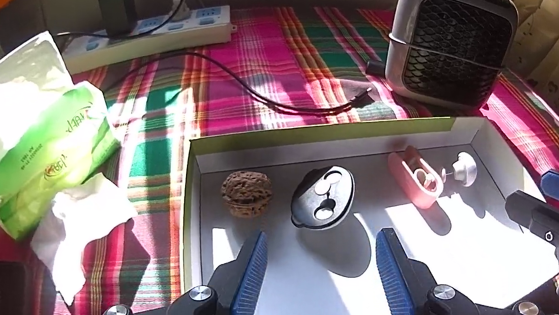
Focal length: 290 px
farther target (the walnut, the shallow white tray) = The shallow white tray
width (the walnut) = 0.031 m
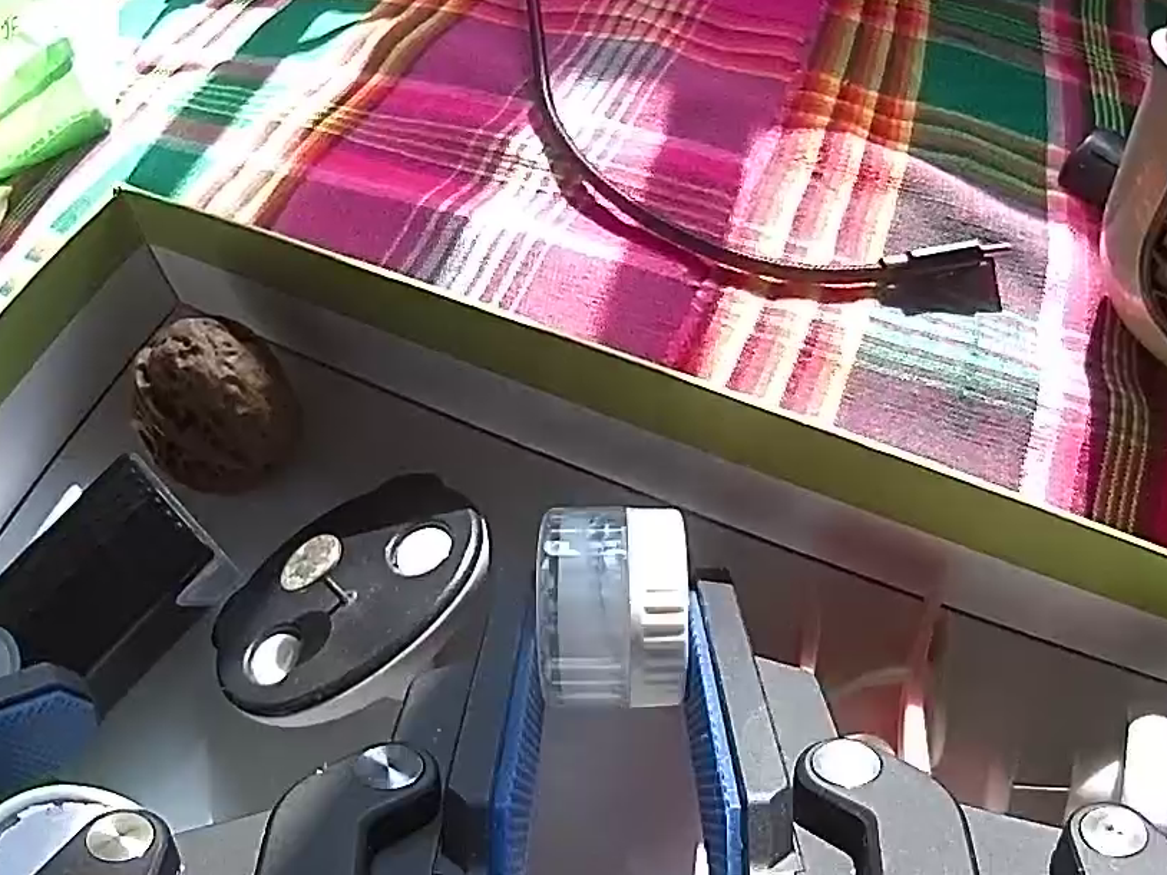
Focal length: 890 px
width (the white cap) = 0.019 m
